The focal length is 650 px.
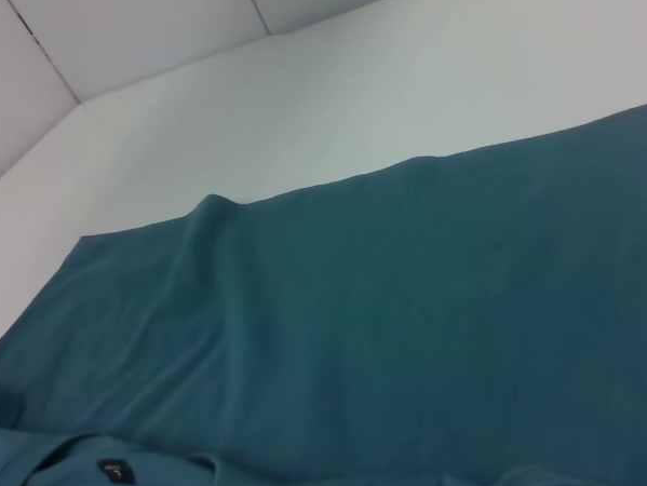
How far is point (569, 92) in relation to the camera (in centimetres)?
49.1

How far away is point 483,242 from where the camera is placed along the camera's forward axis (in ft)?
1.273

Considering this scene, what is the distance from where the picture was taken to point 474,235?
0.396 meters

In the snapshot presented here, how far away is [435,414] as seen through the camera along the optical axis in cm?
30.4

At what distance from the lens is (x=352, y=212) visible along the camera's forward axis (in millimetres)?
475

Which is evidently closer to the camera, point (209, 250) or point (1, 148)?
point (209, 250)

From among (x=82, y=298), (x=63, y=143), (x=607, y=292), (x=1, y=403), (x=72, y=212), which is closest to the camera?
(x=607, y=292)

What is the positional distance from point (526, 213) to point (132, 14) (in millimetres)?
794

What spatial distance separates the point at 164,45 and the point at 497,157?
0.715m

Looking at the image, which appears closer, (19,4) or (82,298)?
(82,298)

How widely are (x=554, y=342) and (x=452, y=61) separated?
0.391 meters

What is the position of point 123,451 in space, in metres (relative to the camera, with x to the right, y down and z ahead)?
(-0.110, 0.116, 0.366)

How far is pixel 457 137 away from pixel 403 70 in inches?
7.10

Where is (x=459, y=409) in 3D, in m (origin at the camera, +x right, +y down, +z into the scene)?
(0.062, 0.076, 0.300)

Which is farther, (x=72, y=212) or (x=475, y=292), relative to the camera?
(x=72, y=212)

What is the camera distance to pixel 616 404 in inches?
10.61

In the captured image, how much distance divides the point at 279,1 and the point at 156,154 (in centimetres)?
31.3

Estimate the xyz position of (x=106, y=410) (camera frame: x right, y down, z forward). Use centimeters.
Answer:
(-13.5, 10.4, 41.1)

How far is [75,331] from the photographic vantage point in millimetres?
513

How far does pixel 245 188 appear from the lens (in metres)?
0.601

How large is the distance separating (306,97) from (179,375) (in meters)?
0.398

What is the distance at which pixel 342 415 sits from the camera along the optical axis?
1.071 ft

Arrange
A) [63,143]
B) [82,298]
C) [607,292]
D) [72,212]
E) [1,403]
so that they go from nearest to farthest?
1. [607,292]
2. [1,403]
3. [82,298]
4. [72,212]
5. [63,143]
